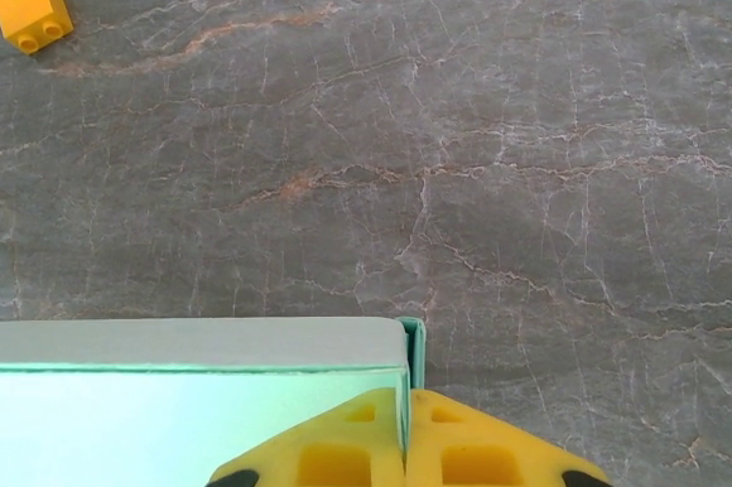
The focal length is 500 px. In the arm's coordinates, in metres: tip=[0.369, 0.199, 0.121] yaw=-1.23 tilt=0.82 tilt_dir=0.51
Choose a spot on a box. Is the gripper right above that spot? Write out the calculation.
Box: at (191, 399)
Where the gripper would land: (459, 413)
Gap right in the image ≈ -0.038 m
Gap up in the image ≈ 0.003 m
Image right, in the arm's axes = (cos(yaw), sin(yaw)) = (cos(-1.23), sin(-1.23)) = (0.334, -0.942)
Image up, in the arm's axes = (-sin(yaw), cos(yaw)) = (0.942, 0.334)
Move = gap right * image right + gap up * image up = -0.038 * (0.334, -0.942) + 0.003 * (0.942, 0.334) = (-0.010, 0.037) m
Target = tip + move = (0.369, 0.199) + (-0.010, 0.037) = (0.359, 0.236) m
Distance to move = sqrt((-0.010)^2 + 0.037^2) = 0.038 m
Lined up (within 0.02 m)? 0.038 >= 0.02, so no
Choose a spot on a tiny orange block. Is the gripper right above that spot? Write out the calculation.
Tiny orange block: at (34, 11)
Where the gripper would land: (459, 413)
Gap right in the image ≈ -0.232 m
Gap up in the image ≈ 0.215 m
Image right, in the arm's axes = (cos(yaw), sin(yaw)) = (cos(-1.23), sin(-1.23)) = (0.334, -0.942)
Image up, in the arm's axes = (-sin(yaw), cos(yaw)) = (0.942, 0.334)
Move = gap right * image right + gap up * image up = -0.232 * (0.334, -0.942) + 0.215 * (0.942, 0.334) = (0.125, 0.290) m
Target = tip + move = (0.369, 0.199) + (0.125, 0.290) = (0.494, 0.489) m
Distance to move = sqrt(0.125^2 + 0.290^2) = 0.316 m
Lined up (within 0.02 m)? 0.316 >= 0.02, so no
